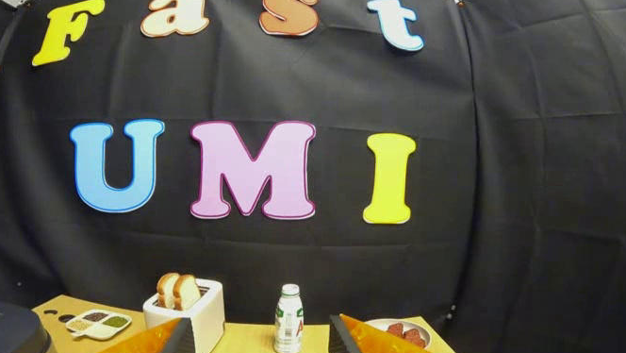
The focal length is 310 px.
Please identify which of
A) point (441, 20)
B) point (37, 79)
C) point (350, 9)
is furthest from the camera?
point (441, 20)

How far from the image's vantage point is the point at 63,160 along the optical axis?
0.71m

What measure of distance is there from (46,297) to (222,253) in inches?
27.01

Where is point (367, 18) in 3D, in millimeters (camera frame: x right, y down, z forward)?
(232, -683, 1013)

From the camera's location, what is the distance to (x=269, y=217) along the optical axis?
0.87 metres

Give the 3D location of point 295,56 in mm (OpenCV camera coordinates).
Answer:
(-45, -446, 924)

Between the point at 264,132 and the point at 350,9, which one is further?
the point at 350,9

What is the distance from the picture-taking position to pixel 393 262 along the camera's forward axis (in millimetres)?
962

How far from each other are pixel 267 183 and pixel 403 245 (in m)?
0.51

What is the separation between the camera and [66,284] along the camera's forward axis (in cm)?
67.9

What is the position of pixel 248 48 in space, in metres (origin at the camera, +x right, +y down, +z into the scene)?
(-0.193, -0.469, 0.885)

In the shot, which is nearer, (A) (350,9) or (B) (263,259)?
(B) (263,259)

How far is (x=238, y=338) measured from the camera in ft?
2.16

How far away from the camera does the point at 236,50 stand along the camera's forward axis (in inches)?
34.38

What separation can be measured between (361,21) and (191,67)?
0.65 metres

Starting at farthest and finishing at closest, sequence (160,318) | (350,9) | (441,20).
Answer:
(441,20) → (350,9) → (160,318)

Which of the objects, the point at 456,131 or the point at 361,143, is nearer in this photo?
the point at 361,143

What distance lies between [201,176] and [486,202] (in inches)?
39.16

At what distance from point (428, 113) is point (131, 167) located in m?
1.01

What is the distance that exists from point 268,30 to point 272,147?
46.6 centimetres

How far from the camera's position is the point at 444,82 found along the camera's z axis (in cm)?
106.9

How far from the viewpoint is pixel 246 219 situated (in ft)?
2.80

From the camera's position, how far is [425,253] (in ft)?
3.27
